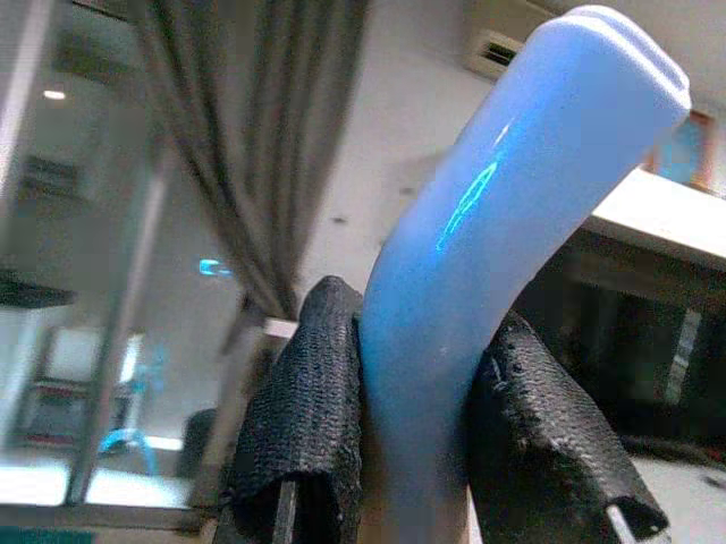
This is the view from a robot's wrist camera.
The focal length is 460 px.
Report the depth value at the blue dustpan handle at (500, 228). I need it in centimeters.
6.7 centimeters.
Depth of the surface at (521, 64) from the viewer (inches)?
2.8 inches.
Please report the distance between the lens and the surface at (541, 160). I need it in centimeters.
6.6 centimeters.
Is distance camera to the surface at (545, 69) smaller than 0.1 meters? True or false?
True.
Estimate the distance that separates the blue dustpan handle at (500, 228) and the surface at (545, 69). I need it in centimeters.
2.3 centimeters.
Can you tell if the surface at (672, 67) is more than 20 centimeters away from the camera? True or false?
False.
